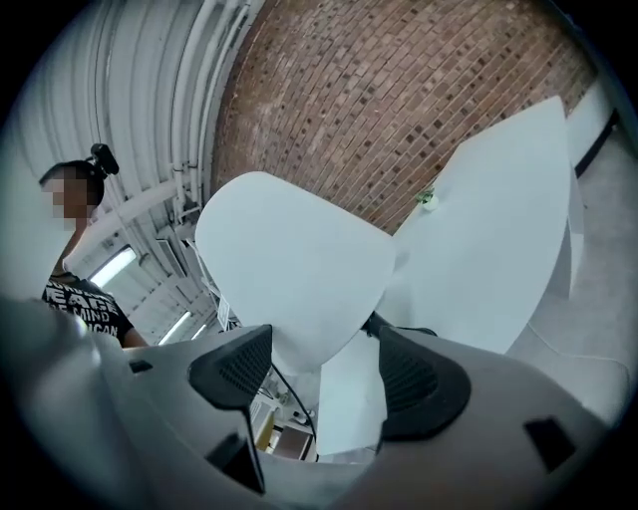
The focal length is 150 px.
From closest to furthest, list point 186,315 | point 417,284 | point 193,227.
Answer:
point 417,284 < point 193,227 < point 186,315

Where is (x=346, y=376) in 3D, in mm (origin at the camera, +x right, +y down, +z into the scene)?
(66, 309, 313)

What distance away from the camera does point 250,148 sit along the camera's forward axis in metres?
1.134

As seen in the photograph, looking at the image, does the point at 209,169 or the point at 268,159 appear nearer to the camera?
the point at 268,159

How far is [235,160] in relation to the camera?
1.275 meters

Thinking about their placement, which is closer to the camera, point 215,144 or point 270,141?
point 270,141

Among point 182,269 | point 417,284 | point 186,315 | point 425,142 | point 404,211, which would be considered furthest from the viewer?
point 186,315

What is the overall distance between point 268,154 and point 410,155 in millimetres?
1080

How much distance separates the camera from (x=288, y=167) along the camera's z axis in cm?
111.9

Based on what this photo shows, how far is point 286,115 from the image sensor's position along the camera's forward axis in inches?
33.78

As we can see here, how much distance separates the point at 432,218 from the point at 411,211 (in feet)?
1.824

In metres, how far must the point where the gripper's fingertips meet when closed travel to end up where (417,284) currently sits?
0.342

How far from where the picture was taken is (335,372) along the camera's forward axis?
13.87 inches

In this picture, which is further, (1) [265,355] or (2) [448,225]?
(2) [448,225]

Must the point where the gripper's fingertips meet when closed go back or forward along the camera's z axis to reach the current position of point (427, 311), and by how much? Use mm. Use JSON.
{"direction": "forward", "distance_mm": 152}

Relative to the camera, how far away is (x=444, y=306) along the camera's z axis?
22.9 cm

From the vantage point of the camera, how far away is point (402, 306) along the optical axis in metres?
0.335

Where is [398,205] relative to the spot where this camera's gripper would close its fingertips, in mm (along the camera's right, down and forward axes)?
(548, -383, 844)

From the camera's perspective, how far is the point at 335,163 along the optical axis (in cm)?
96.2

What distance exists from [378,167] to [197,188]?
6.501 feet

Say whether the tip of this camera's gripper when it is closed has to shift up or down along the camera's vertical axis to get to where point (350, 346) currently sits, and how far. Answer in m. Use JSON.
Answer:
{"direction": "down", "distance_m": 0.219}

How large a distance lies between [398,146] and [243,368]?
109.9 cm

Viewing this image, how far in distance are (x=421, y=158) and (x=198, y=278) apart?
5.001 metres

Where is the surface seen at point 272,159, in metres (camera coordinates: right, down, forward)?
(-0.404, -0.794, 1.126)

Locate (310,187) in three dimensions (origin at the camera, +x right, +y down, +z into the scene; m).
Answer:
(-0.079, -0.528, 1.152)

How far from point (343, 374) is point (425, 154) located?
1.127 m

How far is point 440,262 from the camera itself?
0.308 m
